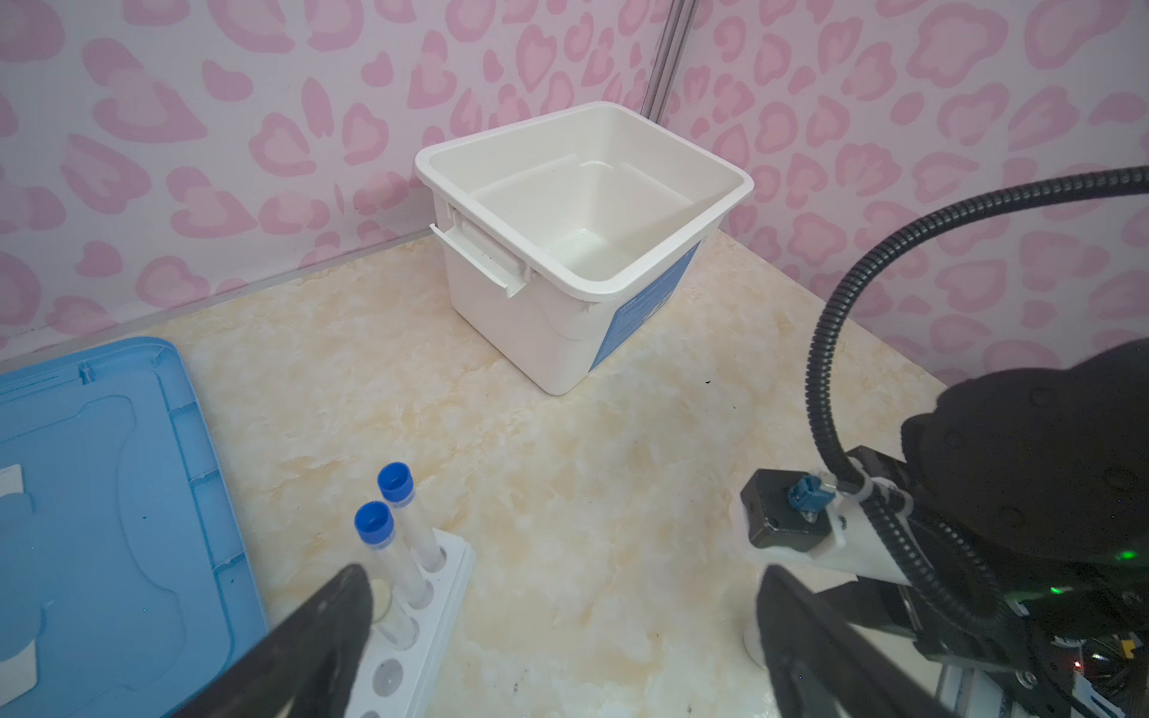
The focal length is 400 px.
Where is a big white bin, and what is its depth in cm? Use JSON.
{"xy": [580, 203], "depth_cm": 61.1}
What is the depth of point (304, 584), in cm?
30.3
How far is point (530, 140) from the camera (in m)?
0.47
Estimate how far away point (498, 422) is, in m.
0.42
